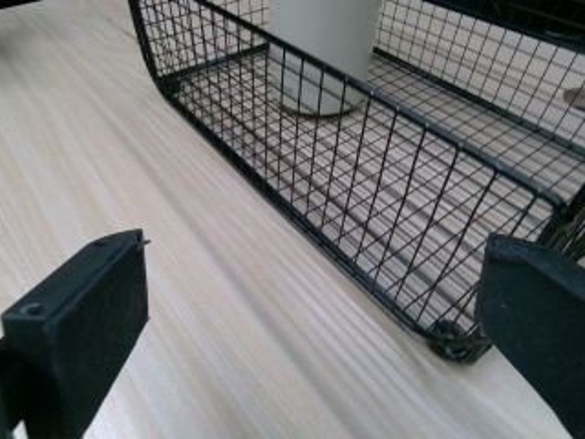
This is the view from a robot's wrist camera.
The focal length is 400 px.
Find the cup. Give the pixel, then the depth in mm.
(324,46), 271 millimetres

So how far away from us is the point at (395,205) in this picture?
255 millimetres

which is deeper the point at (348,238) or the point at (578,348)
the point at (348,238)

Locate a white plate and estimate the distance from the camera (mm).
not found

